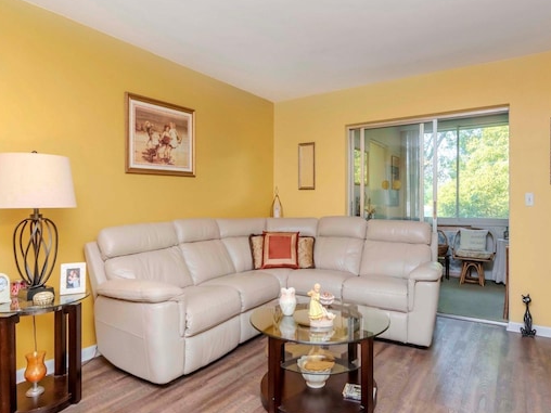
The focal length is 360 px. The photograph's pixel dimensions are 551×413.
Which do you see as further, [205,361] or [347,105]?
[347,105]

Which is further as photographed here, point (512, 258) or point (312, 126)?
point (312, 126)

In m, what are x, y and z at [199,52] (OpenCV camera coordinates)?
(-0.66, -1.35, 3.20)

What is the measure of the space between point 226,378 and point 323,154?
2850mm

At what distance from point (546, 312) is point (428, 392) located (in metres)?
1.71

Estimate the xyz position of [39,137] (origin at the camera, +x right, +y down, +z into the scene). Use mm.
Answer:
(-1587, -468, 2524)

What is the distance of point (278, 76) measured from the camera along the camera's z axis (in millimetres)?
3774

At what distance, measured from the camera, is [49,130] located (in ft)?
8.45

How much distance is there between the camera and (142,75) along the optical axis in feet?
10.4

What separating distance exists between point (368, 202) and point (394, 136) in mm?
829

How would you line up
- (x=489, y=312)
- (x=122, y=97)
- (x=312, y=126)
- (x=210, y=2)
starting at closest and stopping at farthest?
(x=210, y=2) → (x=122, y=97) → (x=489, y=312) → (x=312, y=126)

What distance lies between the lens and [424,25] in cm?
259

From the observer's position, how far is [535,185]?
305 centimetres

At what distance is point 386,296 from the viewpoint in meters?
2.87

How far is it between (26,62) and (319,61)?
2.27 m

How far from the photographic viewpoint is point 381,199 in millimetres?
4203

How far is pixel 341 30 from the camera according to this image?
107 inches

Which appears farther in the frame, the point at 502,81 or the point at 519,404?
the point at 502,81

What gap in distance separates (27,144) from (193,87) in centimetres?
162

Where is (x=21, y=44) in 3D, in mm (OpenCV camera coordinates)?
(-1636, -1043, 2426)

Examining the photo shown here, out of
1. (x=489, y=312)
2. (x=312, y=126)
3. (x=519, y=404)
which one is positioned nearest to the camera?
(x=519, y=404)

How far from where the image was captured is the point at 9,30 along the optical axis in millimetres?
2370

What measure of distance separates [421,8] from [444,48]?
777 mm
